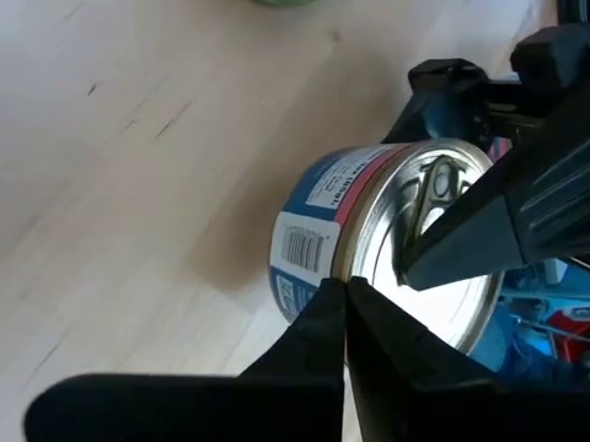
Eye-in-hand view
Taking the spot at (62, 77) as the reference, how far behind it is the spot at (473, 298) in depth? Answer in millimetres.
Roughly 32mm

Along the viewing direction, how far away is the spot at (33, 381)? Answer in millimetres.
Roughly 110mm

What distance separates the spot at (33, 381) from the spot at (39, 254)? Answer in millimetres.
Roughly 36mm

Judge whether the spot at (21, 134) lies more than 58mm away from the camera. True or false?
True

depth from camera for the spot at (406, 264)
Answer in millimetres.
Roughly 118mm

The spot at (459, 197) and the spot at (62, 77): distance? Answer in millimetres.
Roughly 116mm

